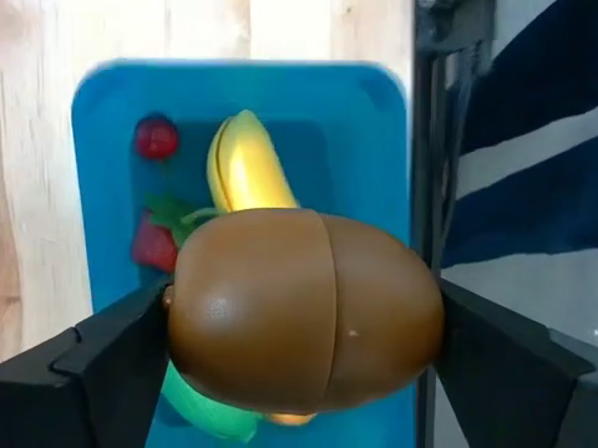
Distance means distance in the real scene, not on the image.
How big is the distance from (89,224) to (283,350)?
97 mm

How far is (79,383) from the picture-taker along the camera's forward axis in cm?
5.6

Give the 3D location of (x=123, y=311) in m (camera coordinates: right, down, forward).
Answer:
(-0.035, 0.018, 0.079)

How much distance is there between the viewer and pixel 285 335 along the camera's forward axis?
0.08 m

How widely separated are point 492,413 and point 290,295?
0.04 metres

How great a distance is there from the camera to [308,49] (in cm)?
22.3

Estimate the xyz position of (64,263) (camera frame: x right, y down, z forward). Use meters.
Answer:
(-0.118, 0.020, 0.194)

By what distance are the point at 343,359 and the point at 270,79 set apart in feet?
0.40

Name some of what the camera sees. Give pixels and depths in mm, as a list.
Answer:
- yellow banana (248,163): 184 mm
- teal tupperware (106,163): 159 mm
- brown kiwi (304,326): 79 mm

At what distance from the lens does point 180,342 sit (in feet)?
0.27

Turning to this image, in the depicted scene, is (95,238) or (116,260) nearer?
(95,238)

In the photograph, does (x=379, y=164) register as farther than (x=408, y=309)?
Yes

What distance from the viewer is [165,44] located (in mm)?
201

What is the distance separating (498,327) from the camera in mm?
79

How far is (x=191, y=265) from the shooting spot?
0.09 m

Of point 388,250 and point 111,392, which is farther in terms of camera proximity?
point 388,250

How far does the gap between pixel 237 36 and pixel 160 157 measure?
0.08m

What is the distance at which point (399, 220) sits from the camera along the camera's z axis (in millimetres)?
175
